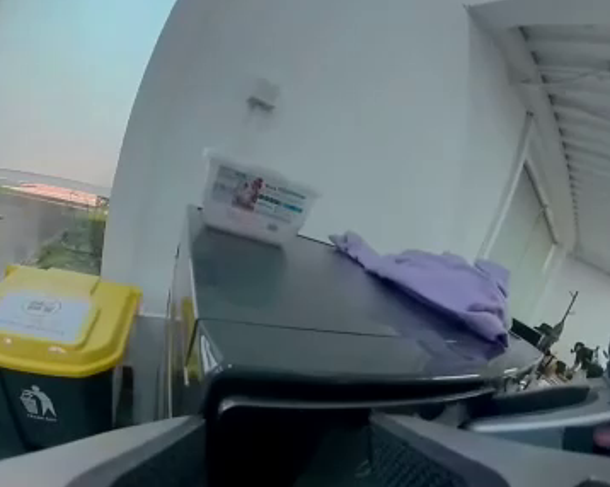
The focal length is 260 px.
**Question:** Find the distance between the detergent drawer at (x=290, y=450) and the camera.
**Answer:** 8.1 centimetres

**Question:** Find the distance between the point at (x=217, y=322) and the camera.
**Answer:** 9.8 centimetres

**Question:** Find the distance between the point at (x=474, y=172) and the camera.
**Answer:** 149.5 centimetres

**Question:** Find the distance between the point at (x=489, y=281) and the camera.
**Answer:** 31.3 centimetres

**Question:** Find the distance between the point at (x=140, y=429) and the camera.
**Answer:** 5.3 centimetres

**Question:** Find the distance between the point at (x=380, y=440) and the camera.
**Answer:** 7.1 centimetres

